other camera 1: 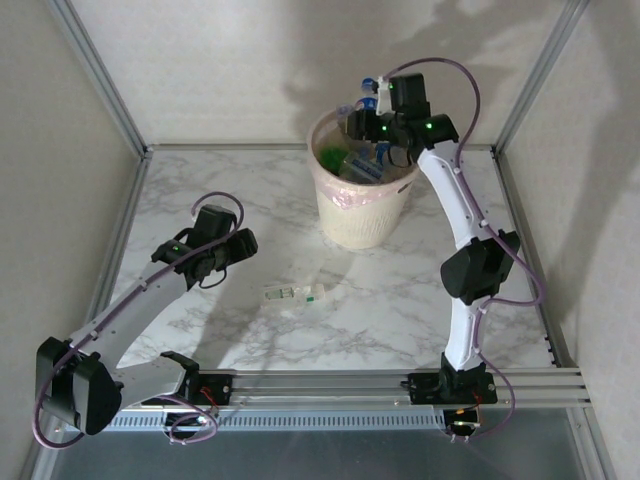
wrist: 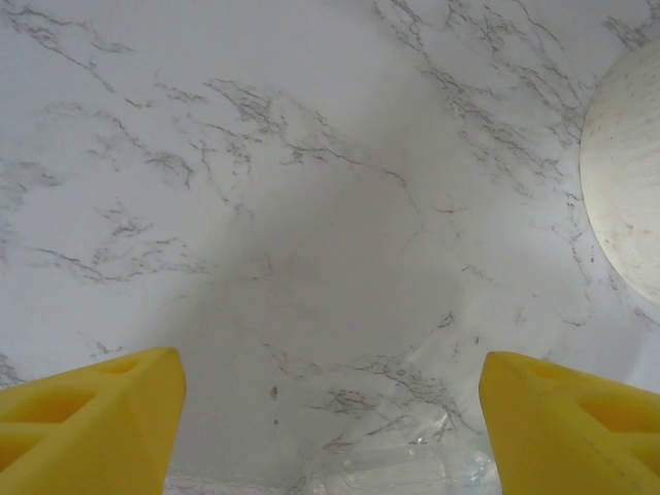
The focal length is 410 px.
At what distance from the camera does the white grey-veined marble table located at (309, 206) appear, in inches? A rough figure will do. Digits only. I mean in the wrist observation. 9
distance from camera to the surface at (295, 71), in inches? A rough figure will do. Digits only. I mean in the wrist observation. 10
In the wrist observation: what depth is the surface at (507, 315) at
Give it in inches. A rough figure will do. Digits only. 11
